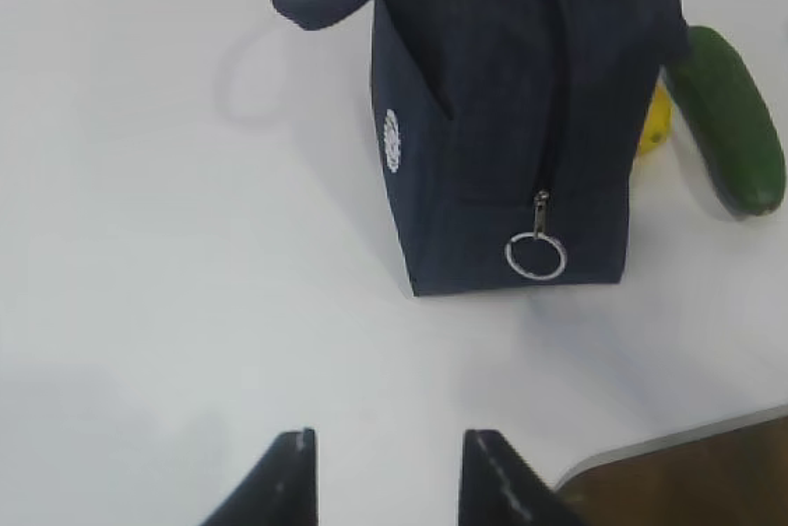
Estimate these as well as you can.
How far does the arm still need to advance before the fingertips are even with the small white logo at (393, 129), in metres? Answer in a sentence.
Only counting the approach direction, the small white logo at (393, 129) is forward of the fingertip plane by 0.311 metres.
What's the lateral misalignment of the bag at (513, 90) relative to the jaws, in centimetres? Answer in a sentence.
The lateral offset of the bag at (513, 90) from the gripper fingertips is 5.5 centimetres to the right.
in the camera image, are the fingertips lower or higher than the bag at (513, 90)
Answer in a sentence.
The fingertips are lower in the camera image.
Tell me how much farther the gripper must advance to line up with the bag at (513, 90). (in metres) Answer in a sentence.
The gripper's remaining advance to be level with the bag at (513, 90) is 0.207 metres.
